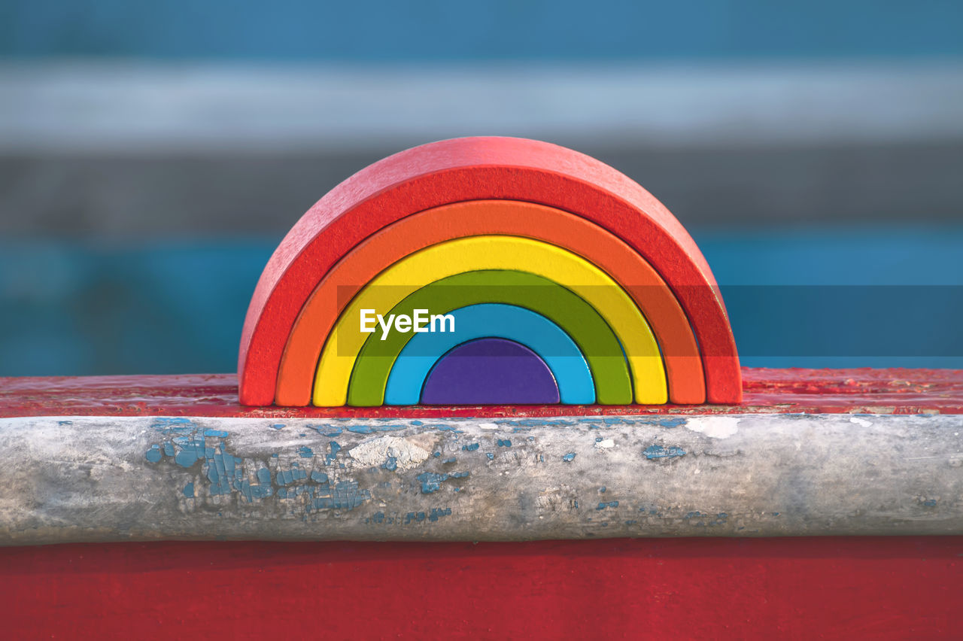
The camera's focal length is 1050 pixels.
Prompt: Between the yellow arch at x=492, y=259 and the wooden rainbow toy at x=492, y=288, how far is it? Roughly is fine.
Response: Approx. 1 cm

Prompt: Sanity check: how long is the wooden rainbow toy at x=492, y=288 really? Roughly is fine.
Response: Approx. 16 cm

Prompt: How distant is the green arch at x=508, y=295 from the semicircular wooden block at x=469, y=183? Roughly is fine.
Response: Approx. 4 cm

